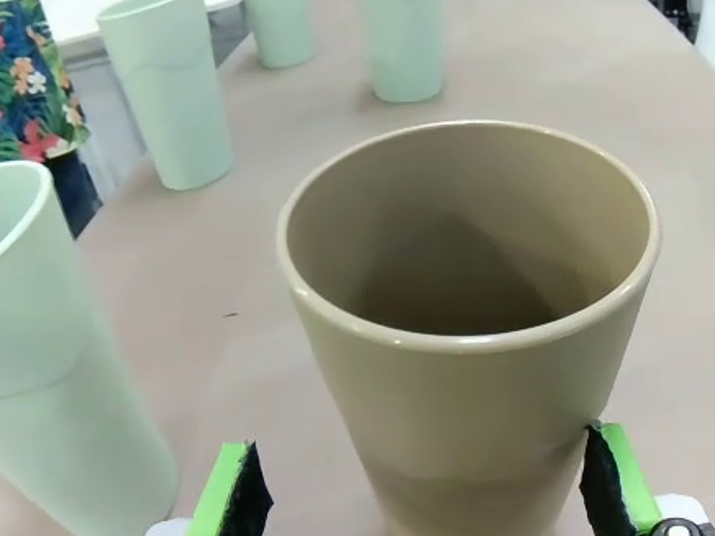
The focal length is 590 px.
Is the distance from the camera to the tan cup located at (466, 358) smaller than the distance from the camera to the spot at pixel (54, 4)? Yes
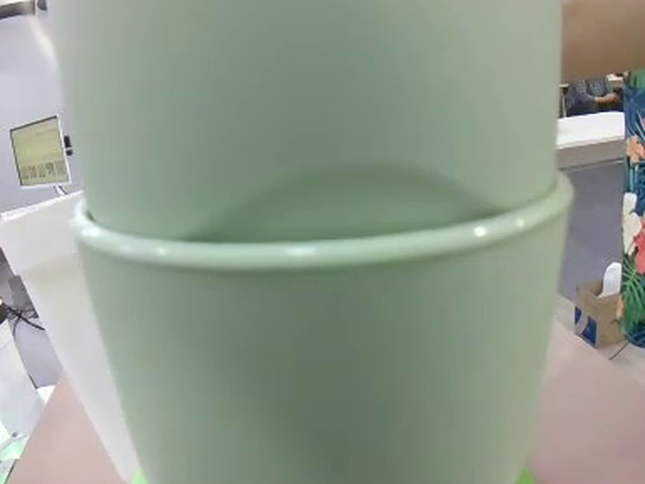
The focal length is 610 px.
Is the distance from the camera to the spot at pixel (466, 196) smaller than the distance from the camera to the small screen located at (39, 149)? Yes
